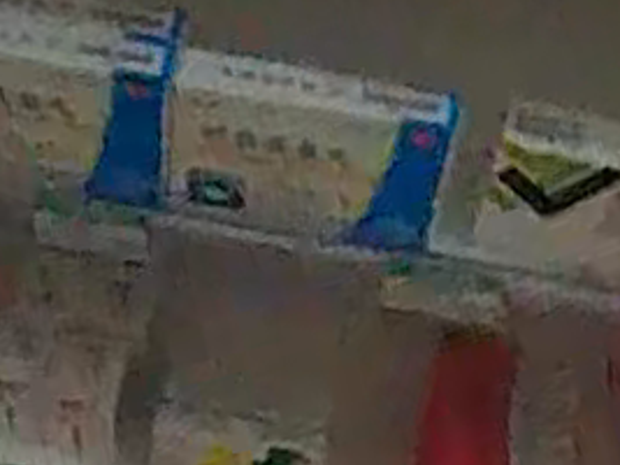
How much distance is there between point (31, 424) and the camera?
93.1 cm

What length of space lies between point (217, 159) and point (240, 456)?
0.278m

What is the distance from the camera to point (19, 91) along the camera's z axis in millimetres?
670

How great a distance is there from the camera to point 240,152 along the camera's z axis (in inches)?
26.94

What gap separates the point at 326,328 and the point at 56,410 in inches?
7.48

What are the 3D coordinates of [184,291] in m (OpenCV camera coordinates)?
(-0.079, 0.037, 0.904)

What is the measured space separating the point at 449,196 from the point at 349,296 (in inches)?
7.32

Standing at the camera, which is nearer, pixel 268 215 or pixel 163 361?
pixel 268 215

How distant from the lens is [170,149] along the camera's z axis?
68.6 centimetres

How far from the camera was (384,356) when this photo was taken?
34.11 inches

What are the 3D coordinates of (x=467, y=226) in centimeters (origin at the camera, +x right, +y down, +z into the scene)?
(7.7, -0.3, 70.7)

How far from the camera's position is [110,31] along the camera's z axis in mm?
666

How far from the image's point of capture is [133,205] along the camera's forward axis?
71.7 centimetres

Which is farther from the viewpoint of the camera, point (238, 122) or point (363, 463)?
point (363, 463)

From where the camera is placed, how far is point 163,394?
3.000ft

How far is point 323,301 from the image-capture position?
2.873ft

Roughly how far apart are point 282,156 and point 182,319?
253 millimetres

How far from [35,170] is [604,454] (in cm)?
38.7

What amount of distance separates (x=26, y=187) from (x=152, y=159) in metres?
0.070

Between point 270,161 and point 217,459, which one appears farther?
point 217,459

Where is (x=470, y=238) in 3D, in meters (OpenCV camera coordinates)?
(0.079, 0.003, 0.710)
